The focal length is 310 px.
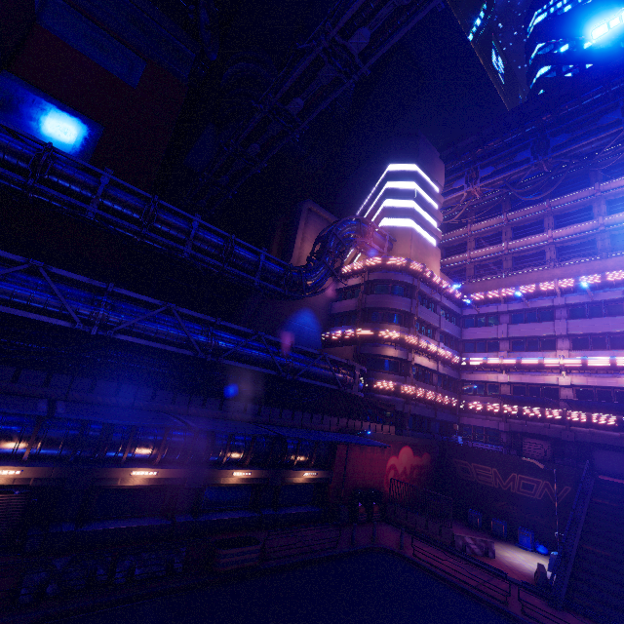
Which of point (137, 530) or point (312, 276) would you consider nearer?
point (137, 530)

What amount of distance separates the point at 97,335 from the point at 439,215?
37.5 metres

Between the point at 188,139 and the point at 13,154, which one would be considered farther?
the point at 188,139

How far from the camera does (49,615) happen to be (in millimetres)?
9336

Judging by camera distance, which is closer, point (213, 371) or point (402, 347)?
point (213, 371)

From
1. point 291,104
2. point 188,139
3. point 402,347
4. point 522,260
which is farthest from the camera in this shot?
point 188,139

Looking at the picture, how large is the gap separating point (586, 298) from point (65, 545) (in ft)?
133

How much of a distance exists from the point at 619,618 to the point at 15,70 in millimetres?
47969

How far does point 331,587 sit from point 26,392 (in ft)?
49.4

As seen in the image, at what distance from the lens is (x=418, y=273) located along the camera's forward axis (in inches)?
1270

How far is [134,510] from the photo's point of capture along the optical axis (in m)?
14.8

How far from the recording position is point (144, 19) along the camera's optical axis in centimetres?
2961

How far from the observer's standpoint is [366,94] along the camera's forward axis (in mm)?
59562

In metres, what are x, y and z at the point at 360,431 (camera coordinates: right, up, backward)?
(3.36, -8.32, -21.73)

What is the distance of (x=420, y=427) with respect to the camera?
3030 centimetres

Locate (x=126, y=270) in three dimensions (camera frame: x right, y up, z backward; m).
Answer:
(-20.72, 4.62, -34.81)

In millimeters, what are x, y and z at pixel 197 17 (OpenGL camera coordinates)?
(-11526, 29674, -31391)

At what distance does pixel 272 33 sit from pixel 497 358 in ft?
183

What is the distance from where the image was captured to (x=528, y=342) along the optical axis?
32.0 meters

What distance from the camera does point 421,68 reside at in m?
59.3

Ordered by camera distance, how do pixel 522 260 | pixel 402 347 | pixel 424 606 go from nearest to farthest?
pixel 424 606
pixel 402 347
pixel 522 260

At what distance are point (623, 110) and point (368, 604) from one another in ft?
164

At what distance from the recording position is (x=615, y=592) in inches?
593
